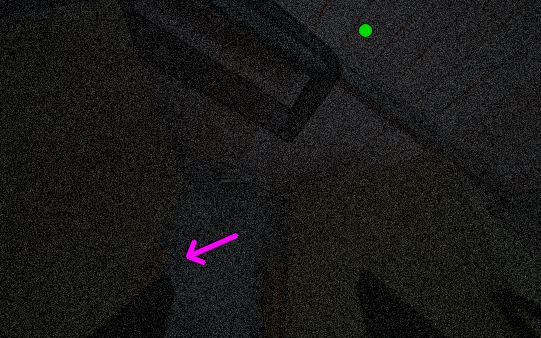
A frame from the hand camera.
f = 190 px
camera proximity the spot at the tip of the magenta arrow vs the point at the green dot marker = point at the green dot marker
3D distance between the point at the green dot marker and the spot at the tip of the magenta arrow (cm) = 51.4
